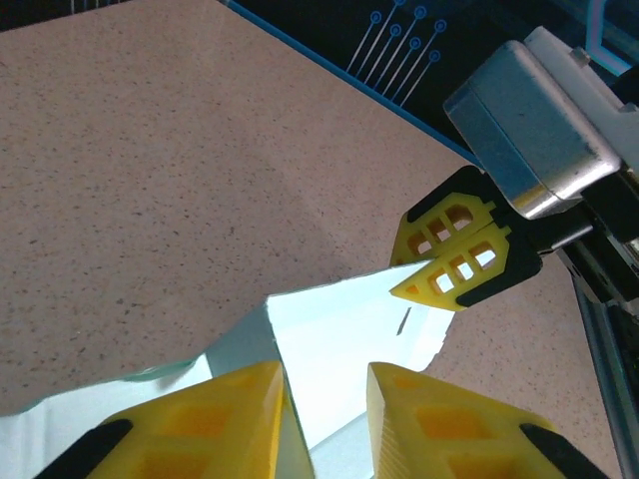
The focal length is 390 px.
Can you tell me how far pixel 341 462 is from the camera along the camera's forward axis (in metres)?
0.249

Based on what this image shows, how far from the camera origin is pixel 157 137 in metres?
0.363

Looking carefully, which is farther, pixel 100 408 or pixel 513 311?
pixel 513 311

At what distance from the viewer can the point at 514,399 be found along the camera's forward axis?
354 mm

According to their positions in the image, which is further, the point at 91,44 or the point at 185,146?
the point at 91,44

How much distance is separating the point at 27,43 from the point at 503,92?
1.464ft

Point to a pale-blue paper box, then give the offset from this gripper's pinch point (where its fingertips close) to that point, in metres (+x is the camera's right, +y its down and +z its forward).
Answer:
(339, 334), offset (0.009, 0.013, 0.099)

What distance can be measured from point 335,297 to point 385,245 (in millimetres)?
269

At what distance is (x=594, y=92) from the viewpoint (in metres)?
0.086

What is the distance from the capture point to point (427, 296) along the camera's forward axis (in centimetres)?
17.8

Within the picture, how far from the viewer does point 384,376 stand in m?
0.081

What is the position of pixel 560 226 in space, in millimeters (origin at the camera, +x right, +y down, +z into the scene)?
(88, -5, 141)

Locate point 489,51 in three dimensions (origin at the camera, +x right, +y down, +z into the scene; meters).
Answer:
(0.256, -0.282, 0.580)

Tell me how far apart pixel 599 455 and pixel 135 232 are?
1.485 feet

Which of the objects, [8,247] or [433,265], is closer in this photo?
[433,265]

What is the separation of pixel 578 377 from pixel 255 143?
0.431 meters

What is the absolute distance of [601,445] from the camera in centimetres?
36.5

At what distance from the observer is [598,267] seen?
0.158m
